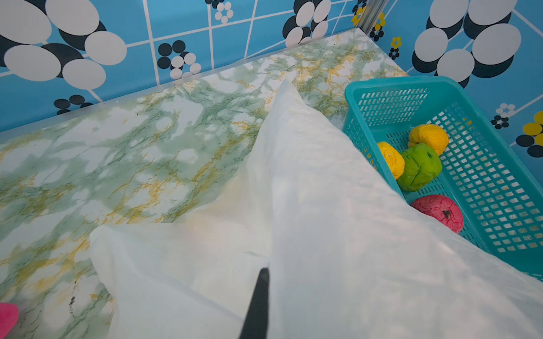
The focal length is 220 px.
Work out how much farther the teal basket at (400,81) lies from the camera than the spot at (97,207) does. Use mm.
That's about 77 mm.
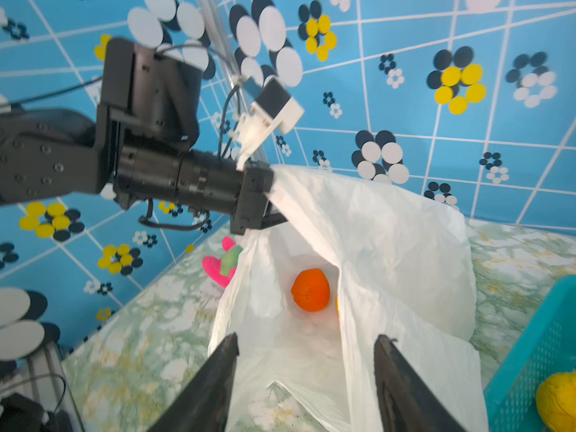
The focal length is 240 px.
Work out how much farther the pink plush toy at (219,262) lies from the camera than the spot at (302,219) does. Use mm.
That's about 347 mm.
